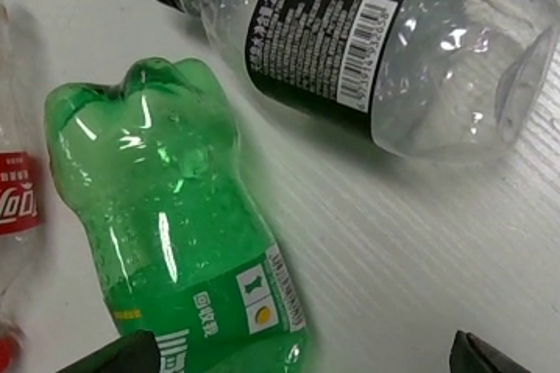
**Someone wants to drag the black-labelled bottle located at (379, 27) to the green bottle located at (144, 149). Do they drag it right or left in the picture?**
Left.

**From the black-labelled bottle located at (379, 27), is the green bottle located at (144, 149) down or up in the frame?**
Down.

